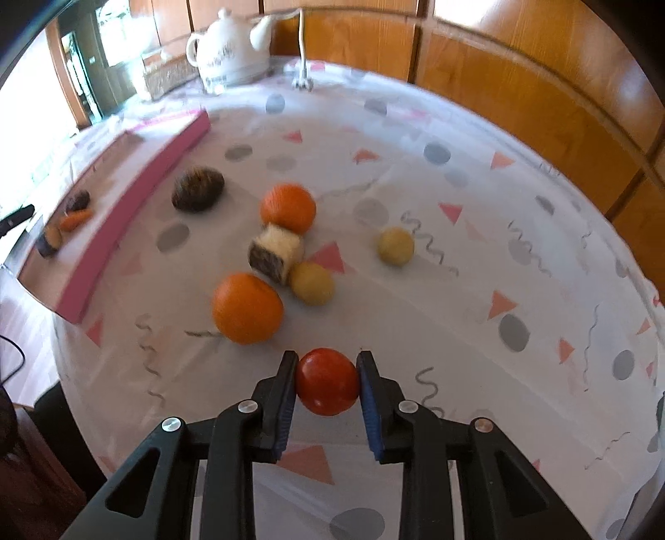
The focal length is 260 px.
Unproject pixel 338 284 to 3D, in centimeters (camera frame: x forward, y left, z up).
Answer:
(16.7, -0.7, 0.4)

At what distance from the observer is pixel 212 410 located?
12.5 centimetres

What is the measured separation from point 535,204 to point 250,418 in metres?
0.308

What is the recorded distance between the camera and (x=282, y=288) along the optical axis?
16.3 centimetres

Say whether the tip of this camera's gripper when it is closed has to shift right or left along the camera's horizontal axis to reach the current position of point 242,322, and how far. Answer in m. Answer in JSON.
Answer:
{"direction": "left", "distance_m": 0.043}

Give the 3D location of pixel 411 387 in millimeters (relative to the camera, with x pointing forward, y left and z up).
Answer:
(137, -50, -57)

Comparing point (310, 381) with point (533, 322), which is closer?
point (310, 381)

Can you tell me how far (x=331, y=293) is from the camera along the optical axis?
149 millimetres

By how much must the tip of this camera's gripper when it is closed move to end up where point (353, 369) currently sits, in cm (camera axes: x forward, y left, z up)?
(-2.1, -1.1, 0.2)

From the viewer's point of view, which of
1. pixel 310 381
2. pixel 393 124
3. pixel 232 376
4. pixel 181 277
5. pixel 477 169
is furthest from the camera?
pixel 393 124

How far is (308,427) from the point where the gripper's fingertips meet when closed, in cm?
4.0

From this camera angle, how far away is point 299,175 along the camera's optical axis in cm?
21.6

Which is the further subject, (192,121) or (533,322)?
(192,121)

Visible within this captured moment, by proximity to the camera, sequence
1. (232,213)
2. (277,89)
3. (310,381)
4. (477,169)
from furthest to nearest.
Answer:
1. (277,89)
2. (477,169)
3. (232,213)
4. (310,381)

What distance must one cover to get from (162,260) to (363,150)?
0.219 meters

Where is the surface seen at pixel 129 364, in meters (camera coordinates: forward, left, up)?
(0.132, 0.136, -0.051)

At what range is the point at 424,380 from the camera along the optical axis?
0.139m

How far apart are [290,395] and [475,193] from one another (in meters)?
0.249

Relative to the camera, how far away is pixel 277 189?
6.43 inches

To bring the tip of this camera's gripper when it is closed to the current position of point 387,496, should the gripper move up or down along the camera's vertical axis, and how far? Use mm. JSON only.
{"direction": "down", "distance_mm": 78}

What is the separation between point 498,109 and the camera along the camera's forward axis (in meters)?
0.234

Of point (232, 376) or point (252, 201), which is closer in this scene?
point (232, 376)

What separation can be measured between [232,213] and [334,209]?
0.084 metres

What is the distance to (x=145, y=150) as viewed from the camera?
25.7 cm

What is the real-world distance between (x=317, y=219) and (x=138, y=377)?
0.175 metres

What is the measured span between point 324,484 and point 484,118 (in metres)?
0.452

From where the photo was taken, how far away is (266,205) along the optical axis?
0.531ft
